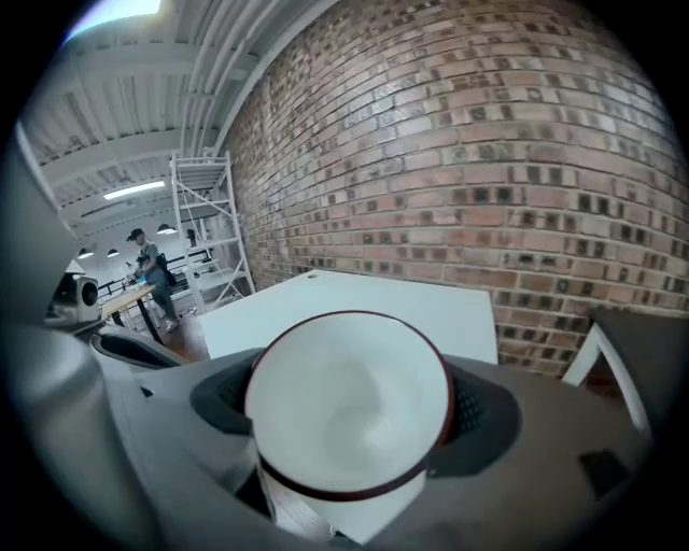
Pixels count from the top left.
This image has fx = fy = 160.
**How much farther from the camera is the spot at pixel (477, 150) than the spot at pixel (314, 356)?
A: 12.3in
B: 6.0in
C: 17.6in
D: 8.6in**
D

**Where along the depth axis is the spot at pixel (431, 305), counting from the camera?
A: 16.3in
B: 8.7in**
A

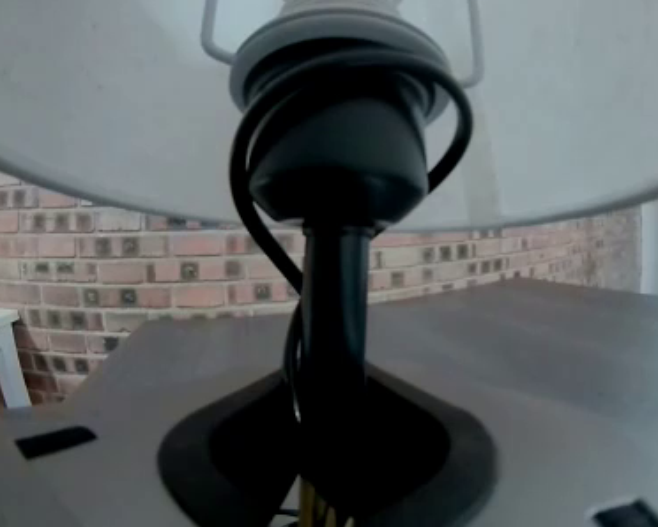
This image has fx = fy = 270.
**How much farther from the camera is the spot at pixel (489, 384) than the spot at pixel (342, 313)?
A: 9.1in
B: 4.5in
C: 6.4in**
A

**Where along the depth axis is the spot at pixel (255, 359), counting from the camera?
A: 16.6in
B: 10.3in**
A

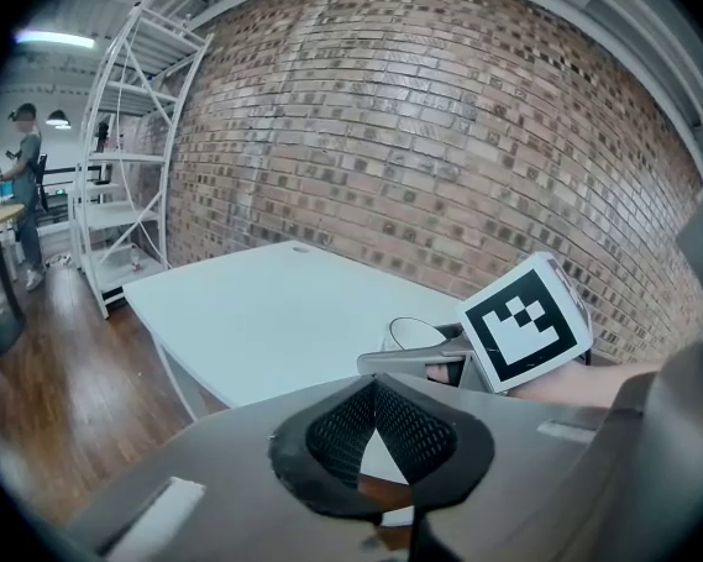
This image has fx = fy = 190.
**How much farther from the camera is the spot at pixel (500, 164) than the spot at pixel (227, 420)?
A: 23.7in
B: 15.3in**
B

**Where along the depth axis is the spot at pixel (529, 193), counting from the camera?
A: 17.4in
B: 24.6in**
A

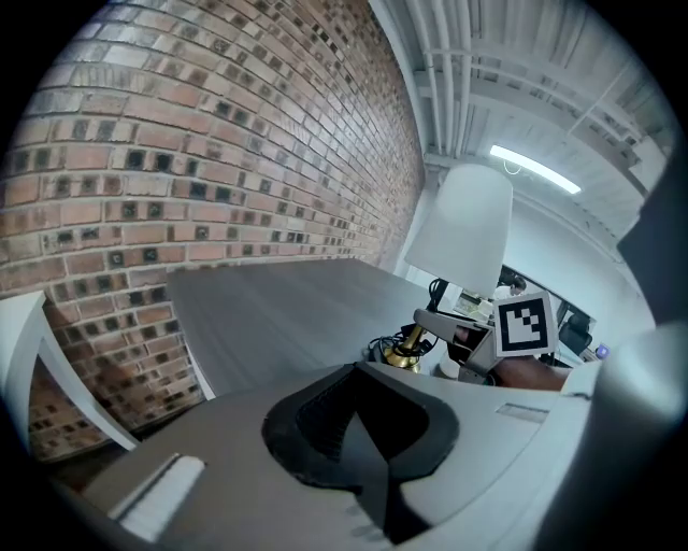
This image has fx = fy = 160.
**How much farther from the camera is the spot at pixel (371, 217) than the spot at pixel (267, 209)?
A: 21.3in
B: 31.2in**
B

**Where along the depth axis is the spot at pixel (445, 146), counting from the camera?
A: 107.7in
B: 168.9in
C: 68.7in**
C

